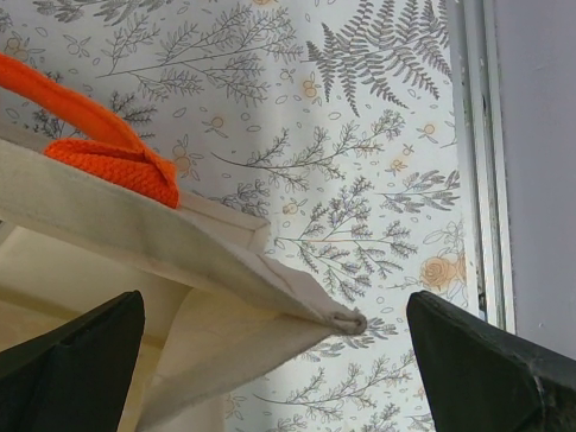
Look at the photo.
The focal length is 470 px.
### What's the 3D distance the spot at pixel 403,355 to the spot at pixel 501,171? In cm, please.
Roughly 19.0 cm.

### What is the distance between the camera and the spot at pixel 403,355? In cm, please.
Roughly 40.7 cm.

### What's the camera depth reading for the spot at pixel 111,277? In cm, please.
Roughly 35.3 cm.

### For my depth test, please say which of the spot at pixel 288,39 and the spot at pixel 10,305 is the farther object.
The spot at pixel 288,39.

